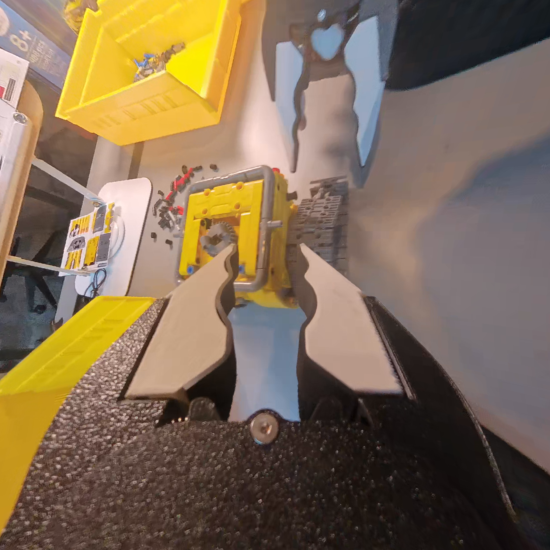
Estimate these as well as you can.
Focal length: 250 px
[request] how far past point (50, 487) is point (379, 247), depth-wise
[reply] Close to 19.9 cm.
[request] Tell me the distance from the viewpoint to point (25, 86).
[reply] It's roughly 31.7 cm from the lens.
[request] Of point (291, 61) and point (240, 342), which has the smaller depth?
[reply] point (291, 61)
[request] Could you estimate how far point (544, 347) is from the camera?
[reply] It's about 18.3 cm away.
[request] the depth at point (445, 294)?
[reply] 21.5 cm, roughly.
[request] So how far is point (291, 61) from point (544, 347)?
[reply] Best guess: 30.0 cm.
